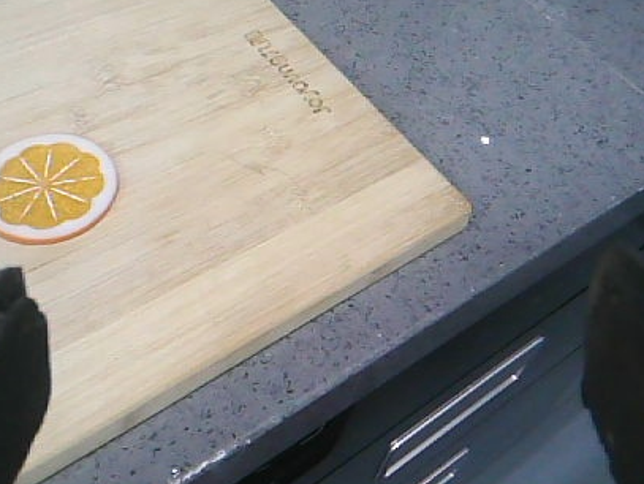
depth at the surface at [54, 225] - 12.8 in
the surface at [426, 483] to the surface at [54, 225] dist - 22.8 in
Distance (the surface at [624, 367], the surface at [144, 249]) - 10.2 in
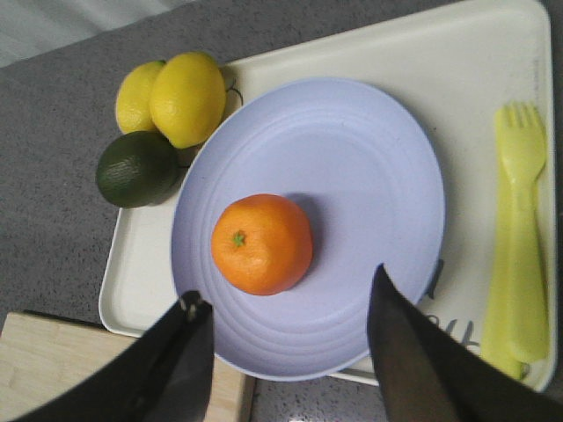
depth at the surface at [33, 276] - 19.3 in
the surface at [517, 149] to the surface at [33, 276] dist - 19.3 in
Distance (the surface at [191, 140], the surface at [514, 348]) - 11.4 in
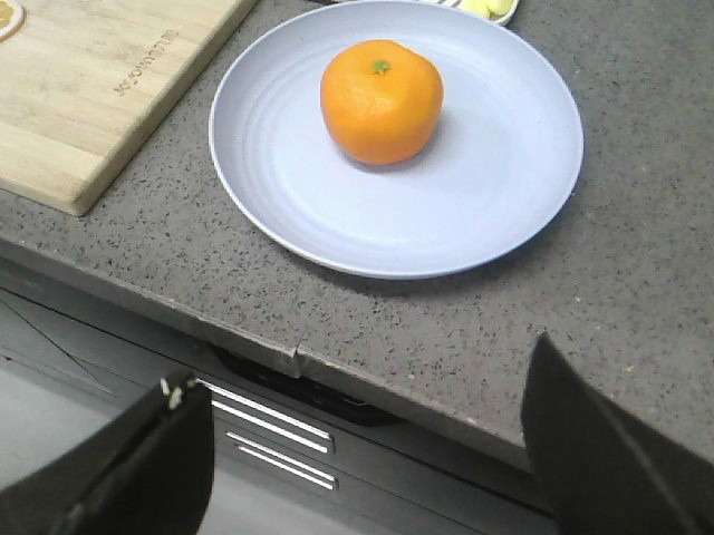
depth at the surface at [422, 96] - 12.5 in
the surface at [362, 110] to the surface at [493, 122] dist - 4.3 in
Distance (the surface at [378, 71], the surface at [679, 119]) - 8.7 in
